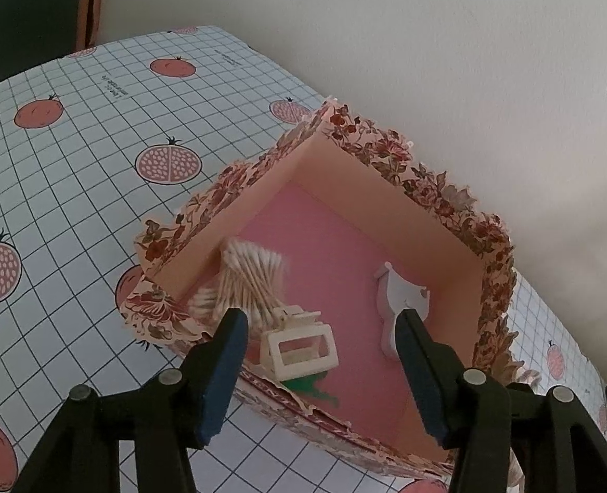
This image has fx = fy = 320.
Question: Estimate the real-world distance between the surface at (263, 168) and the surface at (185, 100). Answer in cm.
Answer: 23.4 cm

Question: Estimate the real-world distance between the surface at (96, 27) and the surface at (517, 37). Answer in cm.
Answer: 150.3 cm

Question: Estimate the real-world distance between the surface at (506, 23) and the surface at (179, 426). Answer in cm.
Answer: 55.6 cm

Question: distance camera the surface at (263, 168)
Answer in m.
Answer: 0.229 m

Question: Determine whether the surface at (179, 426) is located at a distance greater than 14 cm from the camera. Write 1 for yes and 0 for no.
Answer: 0

